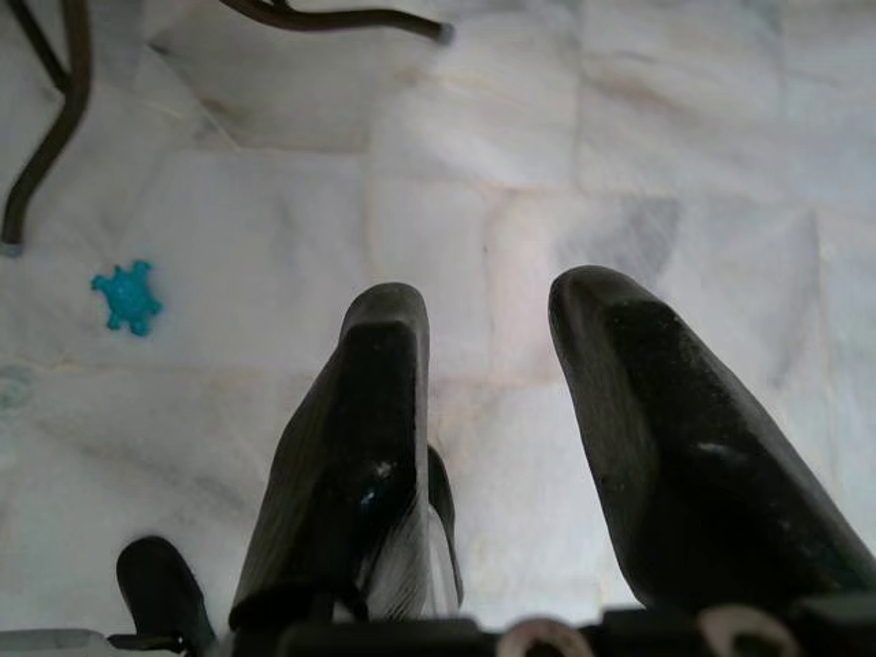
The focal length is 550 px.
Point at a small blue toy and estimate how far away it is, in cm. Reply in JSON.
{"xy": [132, 301], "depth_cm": 65.6}
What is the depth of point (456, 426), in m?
0.653
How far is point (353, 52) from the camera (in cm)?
78.9
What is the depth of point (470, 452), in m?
0.647
